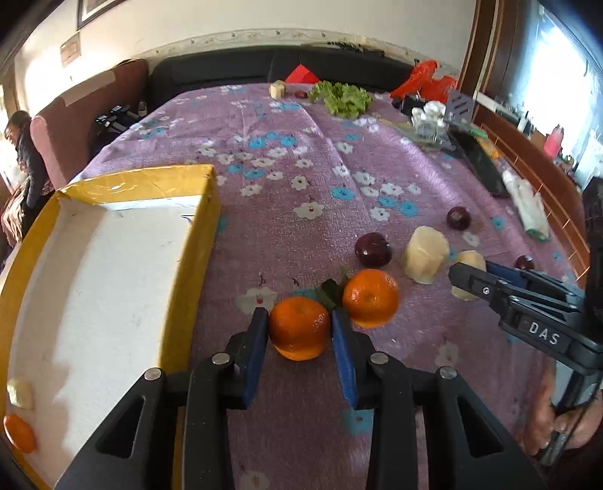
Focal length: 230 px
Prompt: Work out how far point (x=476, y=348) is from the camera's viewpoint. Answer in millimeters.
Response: Estimated at 133 millimeters.

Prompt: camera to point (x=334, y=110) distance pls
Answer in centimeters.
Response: That's 36.2 centimeters.

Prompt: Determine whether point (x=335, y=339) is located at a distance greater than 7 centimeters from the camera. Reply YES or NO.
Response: YES

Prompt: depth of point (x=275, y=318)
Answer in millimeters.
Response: 112 millimeters, roughly.

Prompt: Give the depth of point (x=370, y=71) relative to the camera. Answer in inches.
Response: Somewhere near 40.7 inches.

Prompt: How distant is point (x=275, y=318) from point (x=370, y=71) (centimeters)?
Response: Close to 153.1 centimeters.

